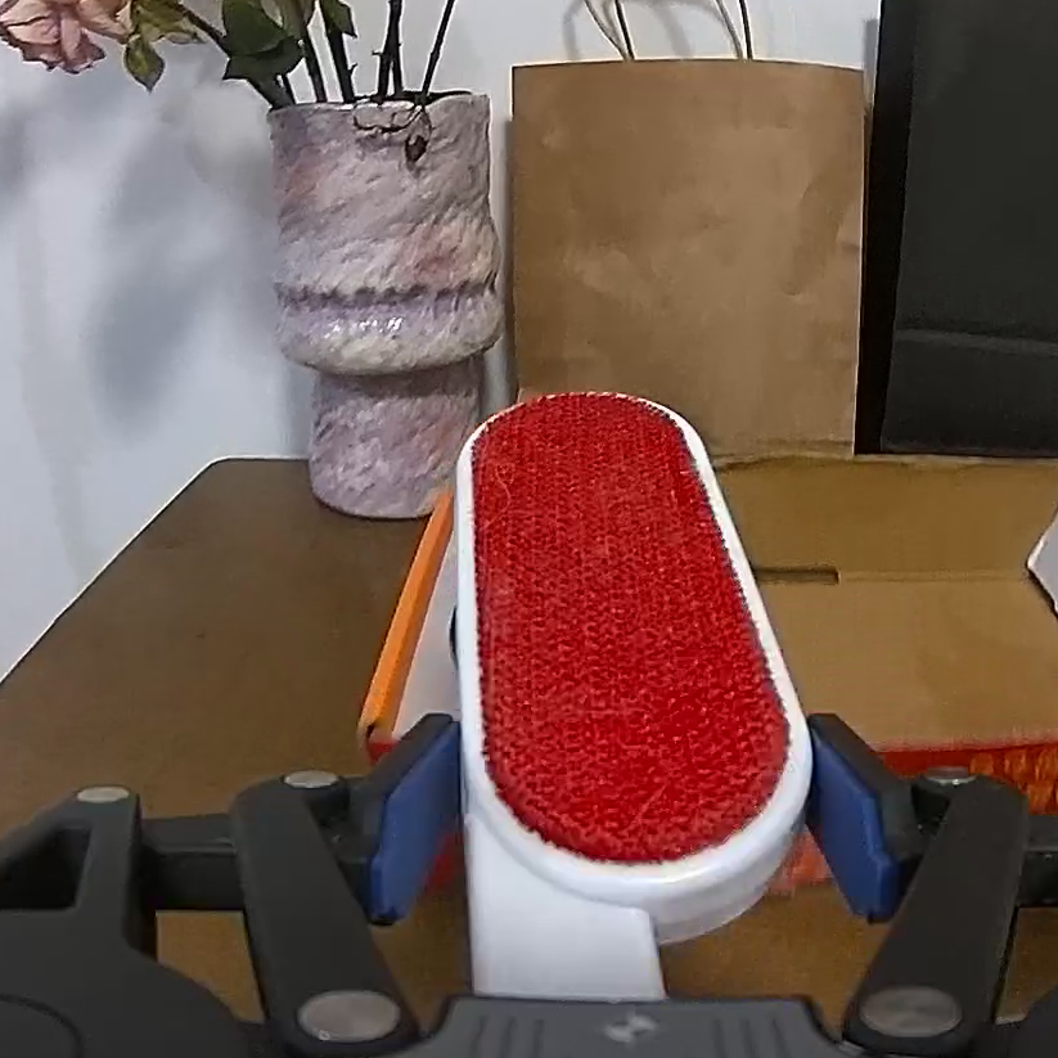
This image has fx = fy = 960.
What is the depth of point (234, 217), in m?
0.607
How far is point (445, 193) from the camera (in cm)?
49.3
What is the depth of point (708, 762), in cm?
13.2
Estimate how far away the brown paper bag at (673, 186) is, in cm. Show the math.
Physical span: about 21.0 cm
Edges: (511, 182), (862, 192)
Span in pixels = sqrt((862 - 511)^2 + (192 - 182)^2) = 351 px
Depth = focal length * physical span / span in pixels = 960 * 21.0 / 351 = 57.4 cm
